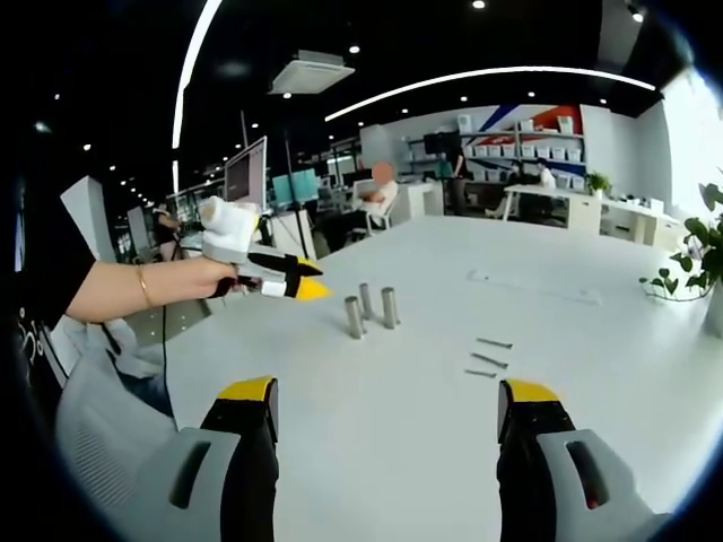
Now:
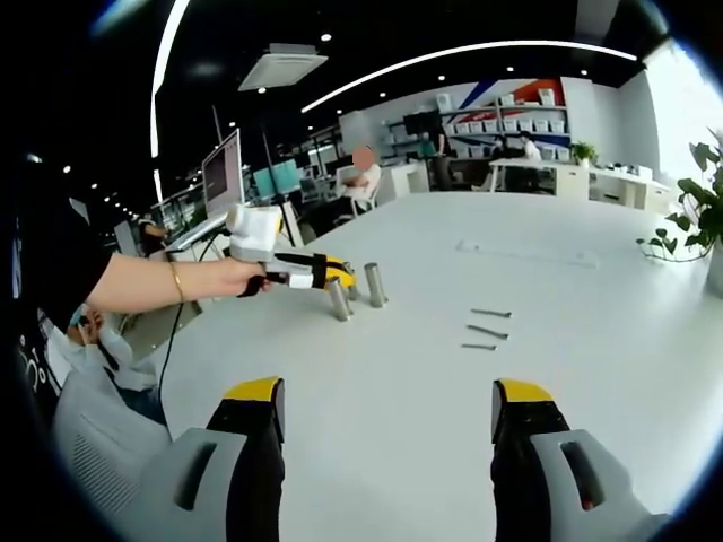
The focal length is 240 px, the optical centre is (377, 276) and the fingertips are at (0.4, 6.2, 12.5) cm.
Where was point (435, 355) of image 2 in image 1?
[440, 378]
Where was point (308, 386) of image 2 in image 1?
[318, 397]
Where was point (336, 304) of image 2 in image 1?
[351, 322]
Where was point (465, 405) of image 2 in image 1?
[465, 426]
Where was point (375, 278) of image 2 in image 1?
[391, 301]
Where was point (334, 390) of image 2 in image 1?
[343, 402]
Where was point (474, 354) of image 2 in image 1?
[476, 381]
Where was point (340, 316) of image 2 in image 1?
[354, 334]
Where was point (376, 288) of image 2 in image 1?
[390, 311]
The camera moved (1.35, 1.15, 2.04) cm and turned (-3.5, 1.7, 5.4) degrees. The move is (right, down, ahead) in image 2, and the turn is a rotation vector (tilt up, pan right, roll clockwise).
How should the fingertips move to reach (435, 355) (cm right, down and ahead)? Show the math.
Same point in image 1: (440, 378)
Lens distortion: small
With the camera's turn undone = (440, 378) rotated by (3.5, -1.7, -5.4) degrees = (439, 355)
Disparity in x = 439 - 435 = 4 px, too small to triangulate
Depth by eye: about 24.5 cm
Right of the camera: about 6.3 cm
Down from the camera: about 8.6 cm
From the fingertips = (right, down, depth) - fingertips = (6.3, 8.6, 24.5) - (0.4, 6.2, 12.5) = (5.9, 2.4, 12.0) cm
Would closing now pinch that exact spot? no
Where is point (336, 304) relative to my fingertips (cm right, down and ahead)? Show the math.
Same point in image 1: (351, 322)
Lens distortion: too large to triangulate
Depth by eye: about 32.2 cm
Right of the camera = (x - centre x) * depth / focal length = (336 - 377) * 32.2 / 240 = -5.5 cm
Down from the camera = (y - centre y) * depth / focal length = (304 - 276) * 32.2 / 240 = 3.8 cm
From the fingertips = (right, down, depth) - fingertips = (-5.5, 3.8, 32.2) - (0.4, 6.2, 12.5) = (-5.9, -2.4, 19.7) cm
Would closing now pinch that exact spot? no
